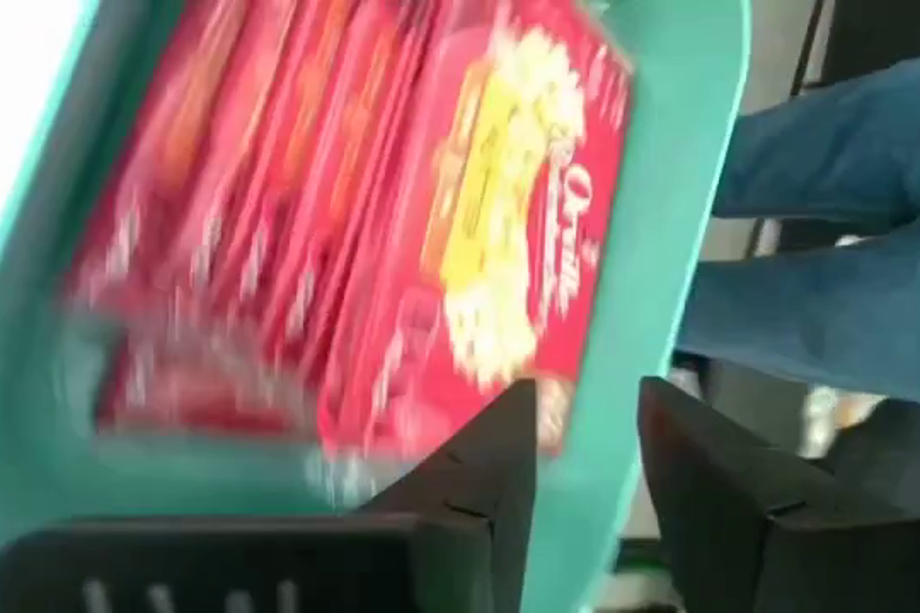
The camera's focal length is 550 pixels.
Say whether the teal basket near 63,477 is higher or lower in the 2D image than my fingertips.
lower
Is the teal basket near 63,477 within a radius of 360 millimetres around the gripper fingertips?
yep
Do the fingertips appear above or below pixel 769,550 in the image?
above
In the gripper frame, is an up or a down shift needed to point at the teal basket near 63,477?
down
